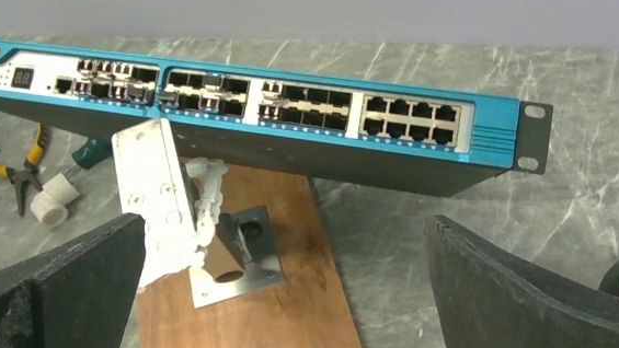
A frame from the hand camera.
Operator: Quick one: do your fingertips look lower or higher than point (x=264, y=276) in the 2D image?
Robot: Higher
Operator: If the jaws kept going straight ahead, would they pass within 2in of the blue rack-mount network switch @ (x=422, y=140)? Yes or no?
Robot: No
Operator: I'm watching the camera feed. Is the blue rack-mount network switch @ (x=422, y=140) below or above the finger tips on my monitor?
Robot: Above
